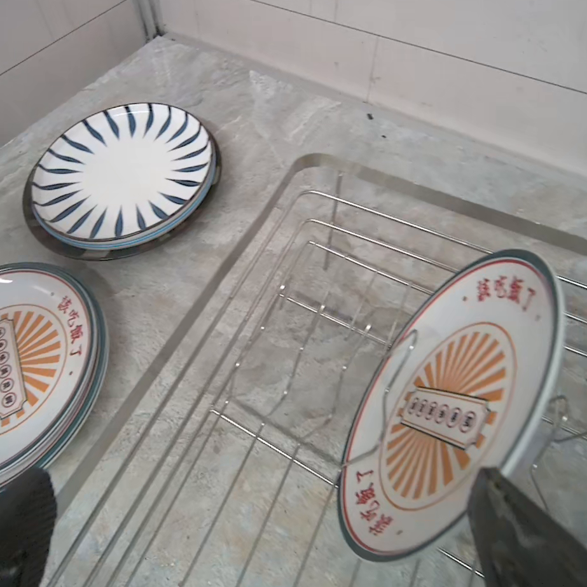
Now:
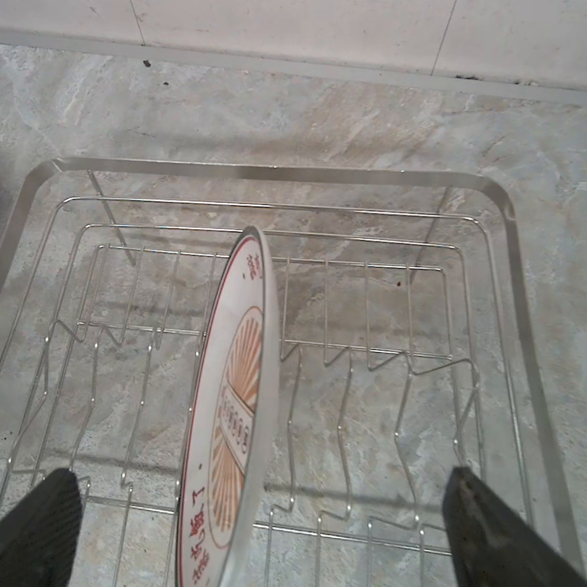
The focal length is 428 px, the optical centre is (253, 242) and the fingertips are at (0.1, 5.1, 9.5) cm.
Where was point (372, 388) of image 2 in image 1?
[543, 466]
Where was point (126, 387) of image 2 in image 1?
[297, 366]
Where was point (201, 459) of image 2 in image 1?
[372, 446]
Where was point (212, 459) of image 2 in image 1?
[387, 447]
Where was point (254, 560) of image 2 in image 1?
[390, 574]
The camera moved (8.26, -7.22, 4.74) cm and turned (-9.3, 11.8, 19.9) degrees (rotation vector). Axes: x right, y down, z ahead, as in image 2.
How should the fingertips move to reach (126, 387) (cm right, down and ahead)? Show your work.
Same point in image 1: (297, 366)
Lens distortion: small
With the camera's turn undone = (297, 366) rotated by (9.3, -11.8, -19.9) degrees = (237, 287)
Parallax in x = 237 - 126 = 111 px
Pixels from centre = 237 - 253 = -16 px
Depth = (focal length * move right - pixels from centre * move ahead) / parallax = (428 * 8.26 - (-16) * 4.74) / 111 = (3535.28 - (-75.84)) / 111 = 3611.12 / 111 = 32.5 cm
Right of the camera ~ -9.6 cm
Down from the camera ~ 10.3 cm
From the fingertips = (right, down, depth) - fingertips = (-9.6, 10.3, 32.5) - (0.1, 5.1, 9.5) = (-9.7, 5.2, 23.0) cm
Would closing now pinch that exact spot? no
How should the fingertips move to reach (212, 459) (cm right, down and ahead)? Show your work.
Same point in image 1: (387, 447)
Lens distortion: small
With the camera's turn undone = (387, 447) rotated by (9.3, -11.8, -19.9) degrees = (335, 324)
Parallax in y = 324 - 459 = -135 px
Pixels from centre = 324 - 242 = 82 px
Depth = (focal length * move down - pixels from centre * move ahead) / parallax = (428 * (-7.22) - 82 * 4.74) / (-135) = (-3090.16 - 388.68) / (-135) = -3478.84 / (-135) = 25.8 cm
Right of the camera ~ -2.5 cm
Down from the camera ~ 12.2 cm
From the fingertips = (right, down, depth) - fingertips = (-2.5, 12.2, 25.8) - (0.1, 5.1, 9.5) = (-2.6, 7.1, 16.3) cm
Would closing now pinch that exact spot? no
